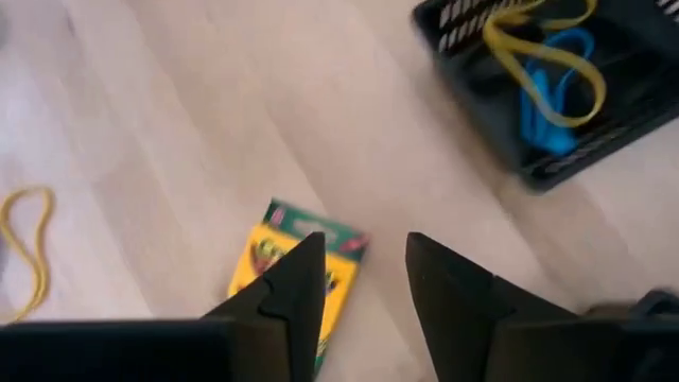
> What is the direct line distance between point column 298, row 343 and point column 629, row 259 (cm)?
22
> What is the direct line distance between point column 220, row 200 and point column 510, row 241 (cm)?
19
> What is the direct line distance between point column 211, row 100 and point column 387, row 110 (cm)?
13
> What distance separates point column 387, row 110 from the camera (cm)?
23
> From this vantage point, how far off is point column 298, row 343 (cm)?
6
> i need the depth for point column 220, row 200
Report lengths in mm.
241
